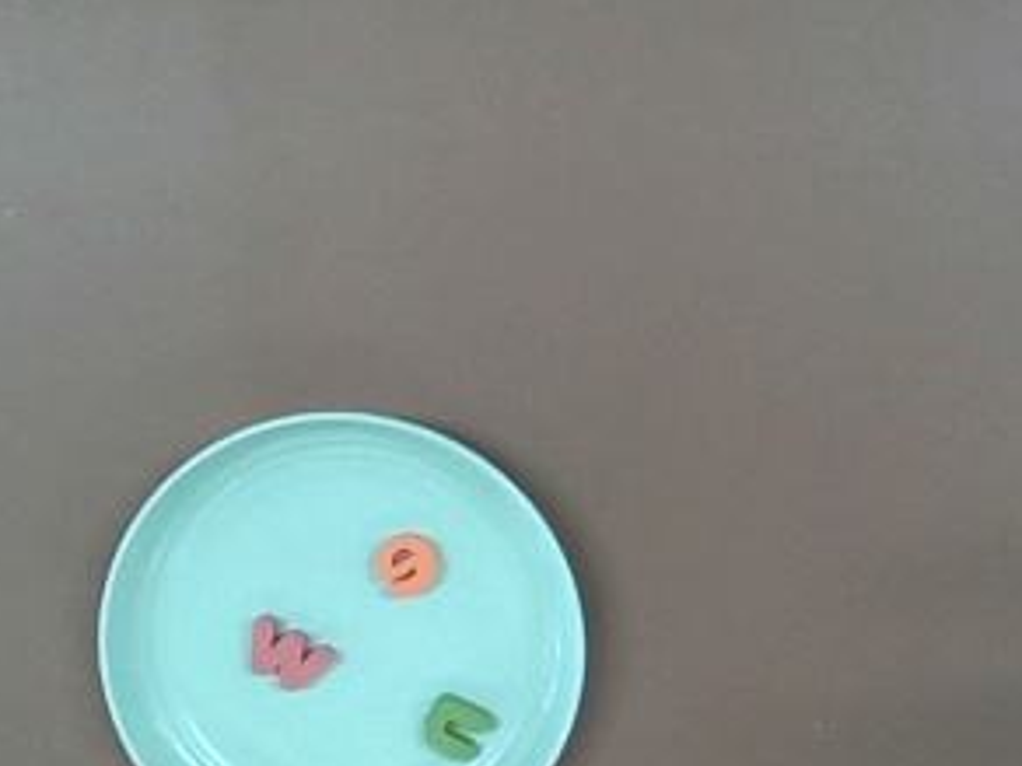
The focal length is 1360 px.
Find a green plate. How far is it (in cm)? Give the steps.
Position in the image: (201, 620)
Edge pixels: (99, 647), (586, 647)
Size in the image = 586 - 99 = 487 px
Actual size ≈ 20.0 cm
Depth = focal length * actual size / size in the image = 1360 * 20.0 / 487 = 55.9 cm
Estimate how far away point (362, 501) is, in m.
0.563
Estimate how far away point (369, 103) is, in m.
0.541
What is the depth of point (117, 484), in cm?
56.9
